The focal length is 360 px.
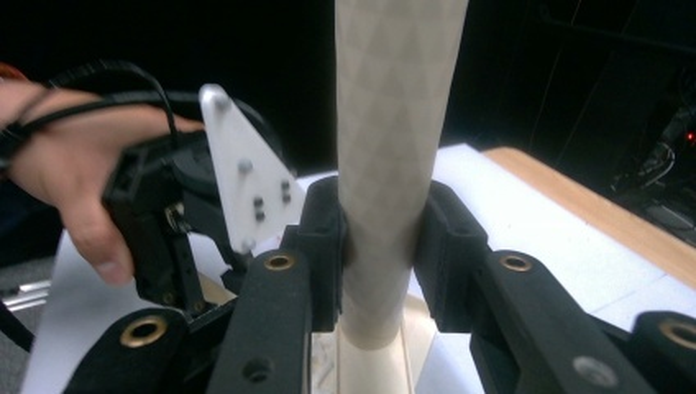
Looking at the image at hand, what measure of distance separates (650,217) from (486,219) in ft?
5.29

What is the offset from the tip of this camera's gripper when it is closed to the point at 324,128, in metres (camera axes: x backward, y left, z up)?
(-0.887, 0.074, 0.196)

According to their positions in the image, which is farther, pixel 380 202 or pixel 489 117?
pixel 489 117

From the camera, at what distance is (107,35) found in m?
0.73

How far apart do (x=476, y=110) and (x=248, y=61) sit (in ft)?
2.97

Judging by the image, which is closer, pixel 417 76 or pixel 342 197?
pixel 417 76

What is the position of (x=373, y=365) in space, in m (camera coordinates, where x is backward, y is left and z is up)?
(-0.130, -0.010, -0.061)

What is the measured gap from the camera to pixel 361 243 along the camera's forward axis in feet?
0.30

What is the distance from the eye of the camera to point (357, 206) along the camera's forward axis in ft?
0.28

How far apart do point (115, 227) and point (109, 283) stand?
3.2 cm

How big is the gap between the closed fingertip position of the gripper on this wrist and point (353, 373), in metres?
0.06

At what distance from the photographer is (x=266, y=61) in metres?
0.85

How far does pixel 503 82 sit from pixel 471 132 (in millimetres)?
214

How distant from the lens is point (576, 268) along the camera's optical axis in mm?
321

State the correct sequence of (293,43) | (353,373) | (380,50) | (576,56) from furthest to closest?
(576,56) → (293,43) → (353,373) → (380,50)

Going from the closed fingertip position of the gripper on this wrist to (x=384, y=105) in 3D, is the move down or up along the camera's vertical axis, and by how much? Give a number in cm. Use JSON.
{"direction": "up", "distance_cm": 2.4}

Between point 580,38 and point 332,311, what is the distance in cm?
136.5

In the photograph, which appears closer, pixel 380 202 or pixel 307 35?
pixel 380 202

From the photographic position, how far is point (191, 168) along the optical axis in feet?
0.54

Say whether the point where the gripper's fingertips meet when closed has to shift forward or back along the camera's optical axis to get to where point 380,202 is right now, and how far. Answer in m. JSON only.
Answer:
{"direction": "back", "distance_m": 0.031}

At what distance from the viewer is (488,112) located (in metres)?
1.38

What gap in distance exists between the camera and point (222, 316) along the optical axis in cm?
6.9

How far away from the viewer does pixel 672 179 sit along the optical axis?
1.48m

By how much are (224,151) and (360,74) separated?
8.8 cm

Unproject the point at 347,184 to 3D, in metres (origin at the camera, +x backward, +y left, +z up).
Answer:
(-0.084, 0.000, 0.003)

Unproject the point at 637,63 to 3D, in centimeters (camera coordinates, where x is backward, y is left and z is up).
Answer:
(-109.4, -89.7, 41.2)

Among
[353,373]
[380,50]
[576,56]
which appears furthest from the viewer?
[576,56]
